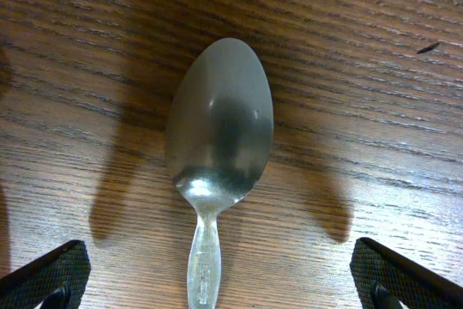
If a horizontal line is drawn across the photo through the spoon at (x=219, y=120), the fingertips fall below it.
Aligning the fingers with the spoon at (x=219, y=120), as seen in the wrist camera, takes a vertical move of 50 mm up.
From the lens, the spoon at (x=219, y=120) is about 68 mm away.
